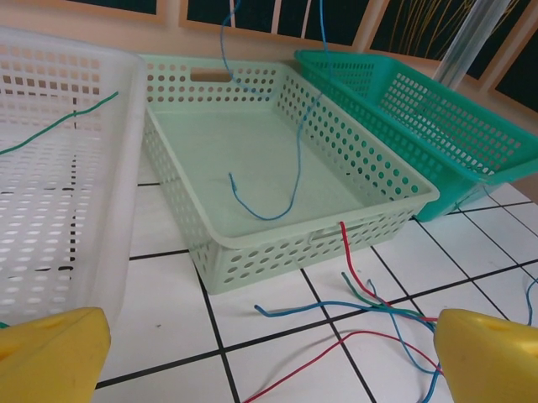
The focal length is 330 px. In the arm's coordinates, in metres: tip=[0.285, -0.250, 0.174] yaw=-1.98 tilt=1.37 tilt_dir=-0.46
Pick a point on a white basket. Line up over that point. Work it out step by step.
White basket: pixel (68, 185)
Where the gripper would land: below the picture
Gap right in the picture ≈ -0.169 m
Gap up in the picture ≈ 0.218 m
Picture right, in the arm's axes = (cos(yaw), sin(yaw)) = (cos(-1.98), sin(-1.98)) = (-0.398, -0.917)
Picture up, in the arm's axes = (-sin(yaw), cos(yaw)) = (0.917, -0.398)
Move = gap right × picture right + gap up × picture up = -0.169 × (-0.398, -0.917) + 0.218 × (0.917, -0.398) = (0.267, 0.068) m
Goal = tip + move = (0.285, -0.250) + (0.267, 0.068) = (0.552, -0.182) m
Distance to move = √(0.267² + 0.068²) = 0.276 m
Lined up before moving (within 0.02 m)? 0.276 ≥ 0.02, so no
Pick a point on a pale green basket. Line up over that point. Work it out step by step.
Pale green basket: pixel (210, 129)
Where the gripper would land: below the picture
Gap right in the picture ≈ -0.050 m
Gap up in the picture ≈ 0.388 m
Picture right, in the arm's axes = (cos(yaw), sin(yaw)) = (cos(-1.98), sin(-1.98)) = (-0.398, -0.917)
Picture up, in the arm's axes = (-sin(yaw), cos(yaw)) = (0.917, -0.398)
Move = gap right × picture right + gap up × picture up = -0.050 × (-0.398, -0.917) + 0.388 × (0.917, -0.398) = (0.376, -0.109) m
Goal = tip + move = (0.285, -0.250) + (0.376, -0.109) = (0.661, -0.359) m
Distance to move = √(0.376² + (-0.109)²) = 0.391 m
Lined up before moving (within 0.02 m)? 0.391 ≥ 0.02, so no
